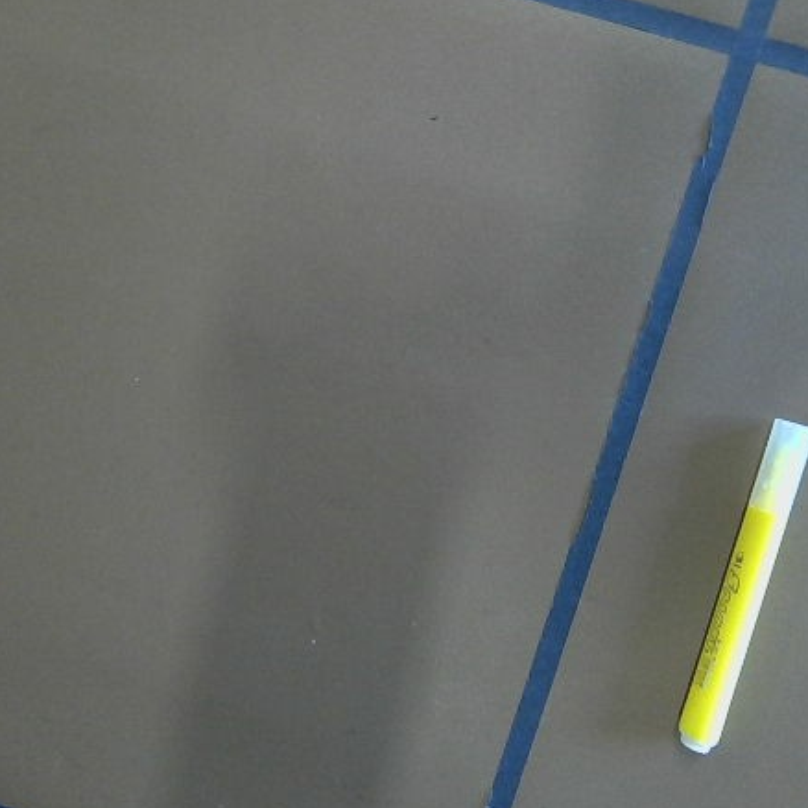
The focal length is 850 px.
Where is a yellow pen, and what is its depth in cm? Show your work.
Position in the image: (736, 609)
Edges: (691, 751), (796, 422)
Apparent span = √((796 − 691)² + (751 − 422)²) = 345 px
Physical span ≈ 13.3 cm
Distance from the camera = focal length × physical span ÷ apparent span = 850 × 13.3 ÷ 345 = 32.8 cm
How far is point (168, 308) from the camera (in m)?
0.35
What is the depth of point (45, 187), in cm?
35.7
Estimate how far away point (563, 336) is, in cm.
34.0
